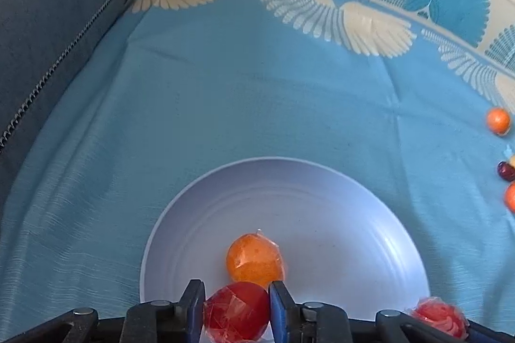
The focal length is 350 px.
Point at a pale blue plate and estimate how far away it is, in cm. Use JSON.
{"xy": [367, 219], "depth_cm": 25.9}
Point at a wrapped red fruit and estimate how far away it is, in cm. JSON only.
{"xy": [236, 316], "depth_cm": 13.3}
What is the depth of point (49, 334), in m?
0.080
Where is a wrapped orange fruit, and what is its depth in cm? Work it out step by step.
Pixel: (255, 259)
Endpoints: (227, 270), (280, 253)
Size in pixels = √((280 − 227)² + (270 − 253)²) = 56 px
Actual size ≈ 3.4 cm
Depth = focal length × actual size / size in pixels = 350 × 3.4 / 56 = 21.2 cm
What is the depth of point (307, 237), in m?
0.253
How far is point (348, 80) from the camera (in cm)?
37.8
